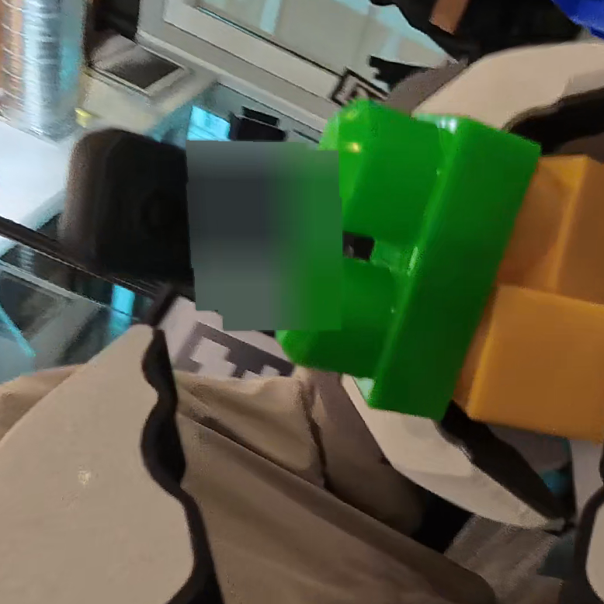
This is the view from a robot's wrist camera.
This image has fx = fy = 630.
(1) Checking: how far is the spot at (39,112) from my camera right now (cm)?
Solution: 394.4
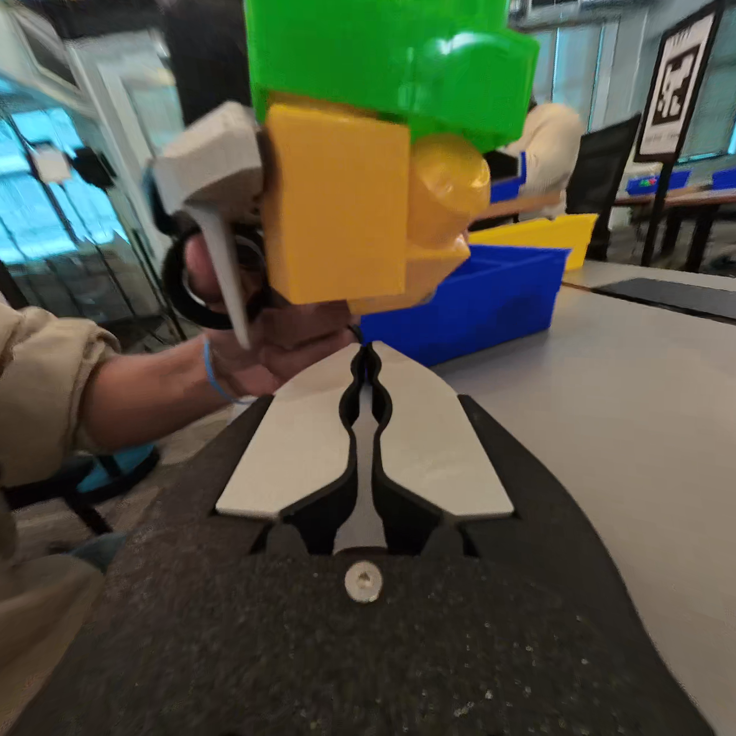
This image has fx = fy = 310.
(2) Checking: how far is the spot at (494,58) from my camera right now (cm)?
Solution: 6.8
